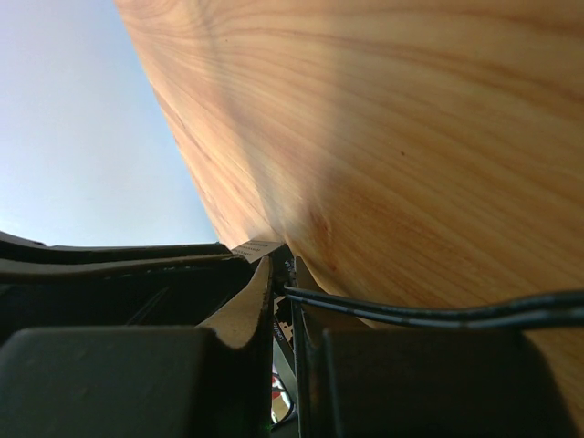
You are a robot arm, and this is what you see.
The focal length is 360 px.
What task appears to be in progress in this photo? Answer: Handling a dark cable
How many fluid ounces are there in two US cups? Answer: There are 16 US fluid ounces in two US cups.
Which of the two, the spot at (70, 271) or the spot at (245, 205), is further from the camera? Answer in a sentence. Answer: Comparing the spot at (245, 205) and the spot at (70, 271), the more distant object is the spot at (245, 205).
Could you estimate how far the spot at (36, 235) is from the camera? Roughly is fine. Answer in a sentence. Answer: Seen from the camera, the spot at (36, 235) lies at a depth of 43 cm.
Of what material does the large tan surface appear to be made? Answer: Wood
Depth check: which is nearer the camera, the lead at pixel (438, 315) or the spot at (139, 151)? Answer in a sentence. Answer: Of the lead at pixel (438, 315) and the spot at (139, 151), nearest the camera position is the lead at pixel (438, 315).
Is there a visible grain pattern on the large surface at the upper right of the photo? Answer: Yes, a grain pattern is visible on that surface.
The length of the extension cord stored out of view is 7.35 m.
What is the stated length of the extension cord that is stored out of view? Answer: The stated length of the extension cord is 7.35 m.
